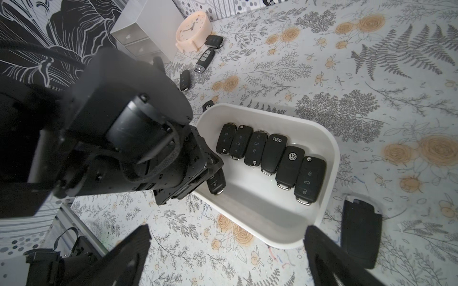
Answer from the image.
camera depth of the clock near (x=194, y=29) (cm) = 53.0
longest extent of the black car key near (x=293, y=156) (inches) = 2.7
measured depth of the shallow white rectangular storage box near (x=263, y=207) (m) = 0.276
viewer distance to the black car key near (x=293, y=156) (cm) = 26.4
